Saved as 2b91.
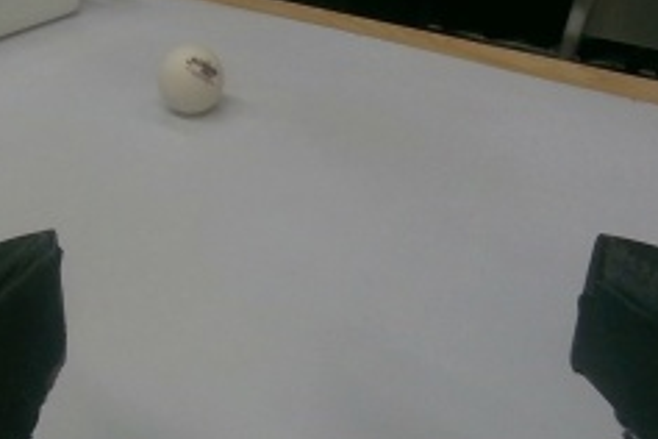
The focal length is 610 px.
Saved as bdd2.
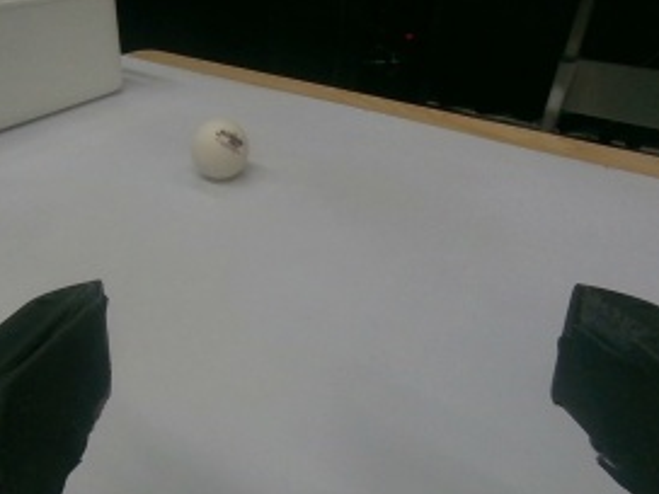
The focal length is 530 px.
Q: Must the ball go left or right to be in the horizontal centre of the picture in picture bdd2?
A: right
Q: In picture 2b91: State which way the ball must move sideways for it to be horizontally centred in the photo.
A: right
